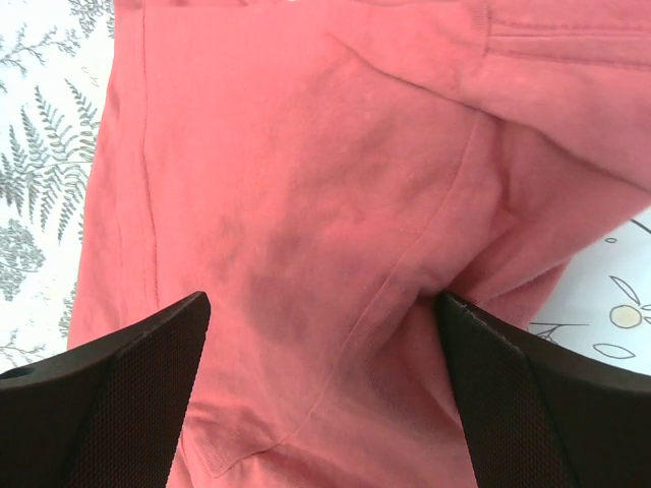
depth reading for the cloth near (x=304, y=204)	16 centimeters
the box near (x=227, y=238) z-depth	not found
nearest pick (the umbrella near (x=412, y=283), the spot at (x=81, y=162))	umbrella not visible
